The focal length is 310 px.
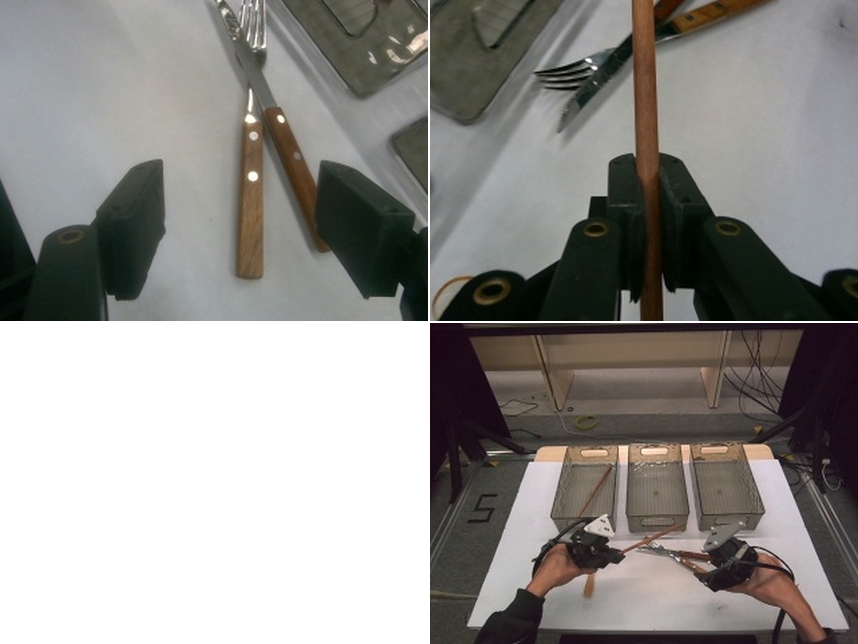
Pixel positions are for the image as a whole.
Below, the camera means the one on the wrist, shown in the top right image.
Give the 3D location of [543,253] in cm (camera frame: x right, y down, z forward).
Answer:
(-5.4, 5.0, 16.4)

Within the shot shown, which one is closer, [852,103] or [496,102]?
[496,102]

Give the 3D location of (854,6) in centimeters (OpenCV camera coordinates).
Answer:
(16.8, -12.4, 26.3)

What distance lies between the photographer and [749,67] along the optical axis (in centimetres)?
22.6

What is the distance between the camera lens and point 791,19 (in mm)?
248

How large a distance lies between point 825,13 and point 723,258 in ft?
0.88

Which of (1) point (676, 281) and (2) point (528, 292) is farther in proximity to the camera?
(1) point (676, 281)

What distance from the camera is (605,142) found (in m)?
0.19

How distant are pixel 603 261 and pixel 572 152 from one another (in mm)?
132

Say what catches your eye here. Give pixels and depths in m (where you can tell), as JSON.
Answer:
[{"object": "thin tan ring", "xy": [447, 292]}, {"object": "brown wooden chopstick", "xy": [644, 93]}, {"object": "serrated blade", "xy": [582, 103], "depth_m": 0.187}, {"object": "fork tines", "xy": [568, 66], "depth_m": 0.201}]

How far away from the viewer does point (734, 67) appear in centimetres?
22.4

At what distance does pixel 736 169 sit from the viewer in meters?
0.20

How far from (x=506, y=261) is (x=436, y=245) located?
0.04 meters

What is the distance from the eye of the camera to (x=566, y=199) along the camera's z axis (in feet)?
0.57

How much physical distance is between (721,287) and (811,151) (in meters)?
0.18

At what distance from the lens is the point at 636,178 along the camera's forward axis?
92mm

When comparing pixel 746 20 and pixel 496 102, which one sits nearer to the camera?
pixel 496 102

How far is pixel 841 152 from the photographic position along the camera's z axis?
0.691ft
